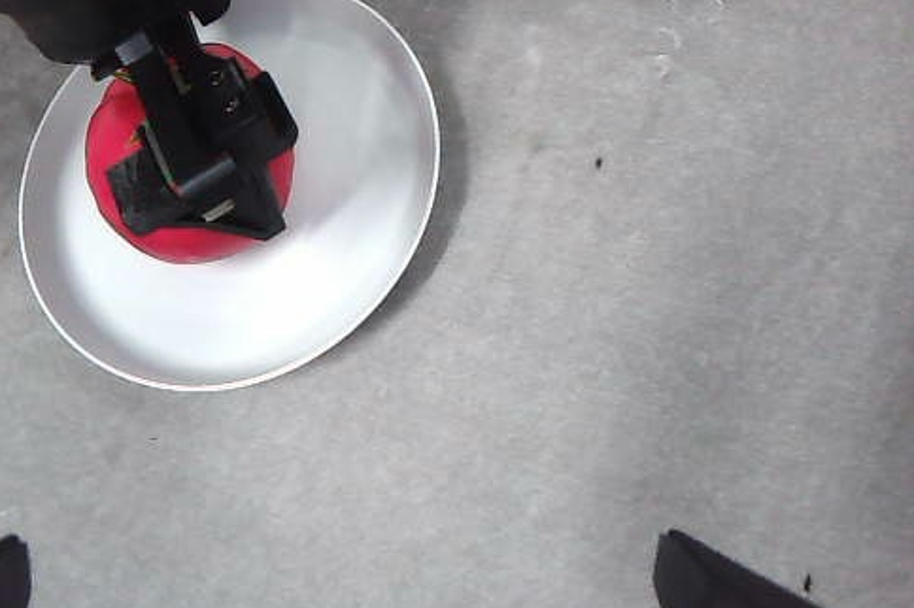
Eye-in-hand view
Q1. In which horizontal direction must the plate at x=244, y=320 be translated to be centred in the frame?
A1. right

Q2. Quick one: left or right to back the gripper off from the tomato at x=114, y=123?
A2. right

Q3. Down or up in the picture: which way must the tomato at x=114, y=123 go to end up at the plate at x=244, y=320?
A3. down

